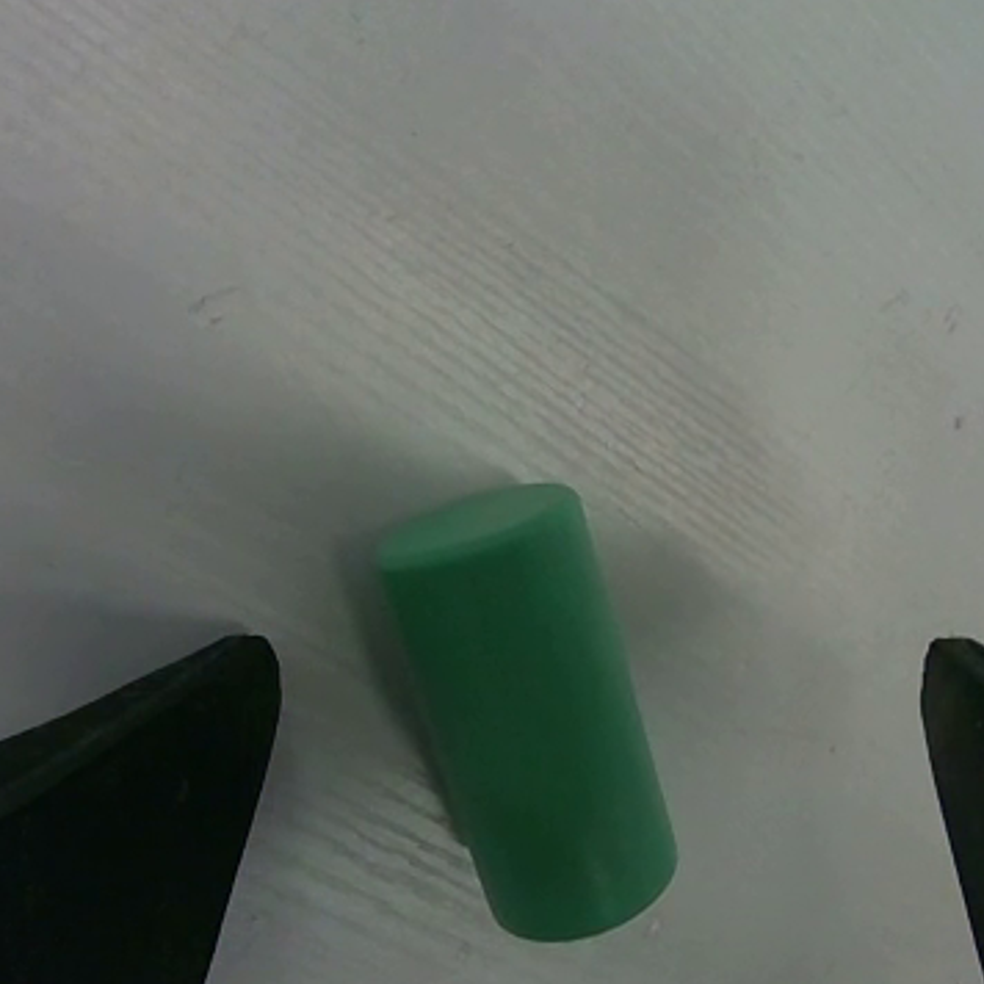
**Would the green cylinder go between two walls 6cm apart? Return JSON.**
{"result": true}

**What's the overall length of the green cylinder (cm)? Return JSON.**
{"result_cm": 6.2}

